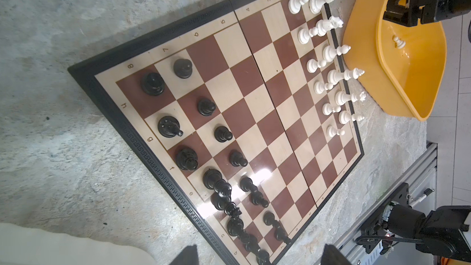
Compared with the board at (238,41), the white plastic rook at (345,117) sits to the right in the photo.
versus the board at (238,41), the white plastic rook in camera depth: farther
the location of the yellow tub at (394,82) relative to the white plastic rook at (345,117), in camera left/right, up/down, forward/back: 7.0 centimeters right, 4.8 centimeters up and 1.1 centimeters back
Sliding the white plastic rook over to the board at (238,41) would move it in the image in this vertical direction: up.
